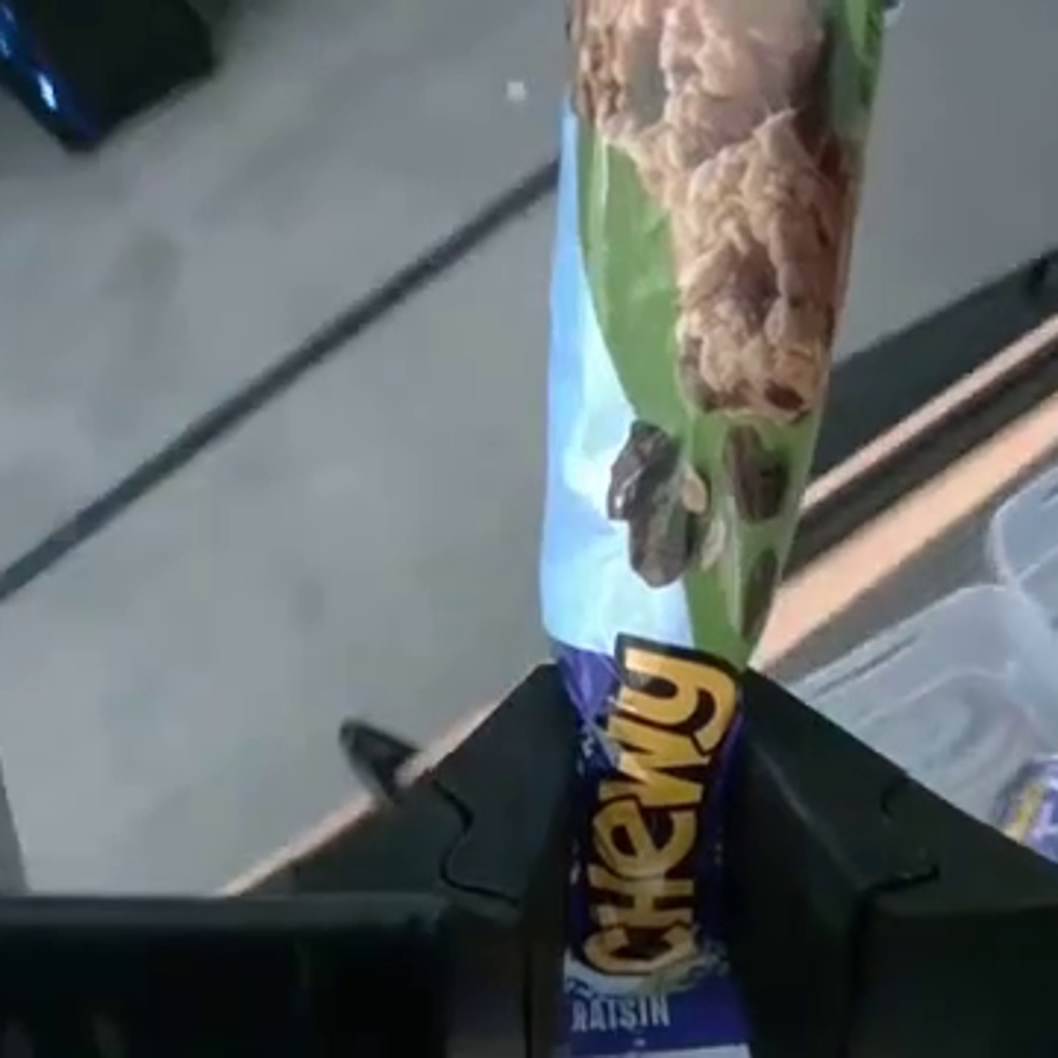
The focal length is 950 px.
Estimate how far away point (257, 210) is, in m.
2.195
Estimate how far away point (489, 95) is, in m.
2.119
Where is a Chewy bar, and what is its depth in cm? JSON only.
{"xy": [721, 86], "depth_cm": 8.0}
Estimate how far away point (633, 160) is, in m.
0.083
